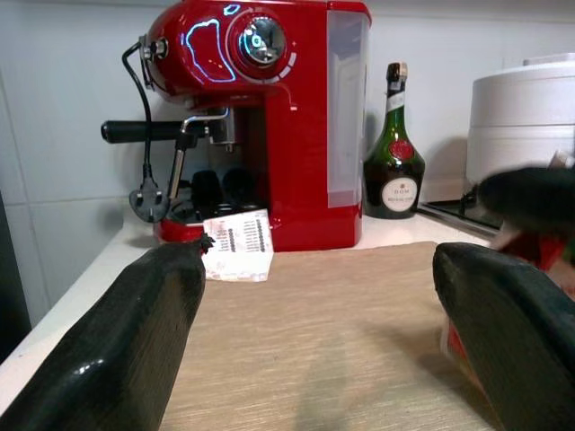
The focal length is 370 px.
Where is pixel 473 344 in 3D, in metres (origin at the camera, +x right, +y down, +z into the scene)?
(0.042, 0.029, 0.083)

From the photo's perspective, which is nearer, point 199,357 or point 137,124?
point 199,357

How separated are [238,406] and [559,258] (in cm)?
16.4

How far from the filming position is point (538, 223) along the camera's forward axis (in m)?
0.15

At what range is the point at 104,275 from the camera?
1.227 feet

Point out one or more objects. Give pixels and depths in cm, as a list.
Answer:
- beige mat (333,332): 25.5 cm

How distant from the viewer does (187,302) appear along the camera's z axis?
86 mm

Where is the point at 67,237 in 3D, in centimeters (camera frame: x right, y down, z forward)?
(-35.0, 3.4, 56.9)

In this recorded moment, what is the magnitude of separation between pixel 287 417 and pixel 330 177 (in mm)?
286

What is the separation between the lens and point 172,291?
7.5 centimetres

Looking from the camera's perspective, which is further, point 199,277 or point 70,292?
point 70,292

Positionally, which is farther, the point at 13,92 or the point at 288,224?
the point at 13,92

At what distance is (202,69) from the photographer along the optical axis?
0.37 metres

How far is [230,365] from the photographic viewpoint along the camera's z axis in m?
0.22

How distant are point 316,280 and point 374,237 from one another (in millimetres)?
169

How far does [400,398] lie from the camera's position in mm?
191

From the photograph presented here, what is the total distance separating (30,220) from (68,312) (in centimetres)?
33.7

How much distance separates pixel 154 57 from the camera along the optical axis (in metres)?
0.38
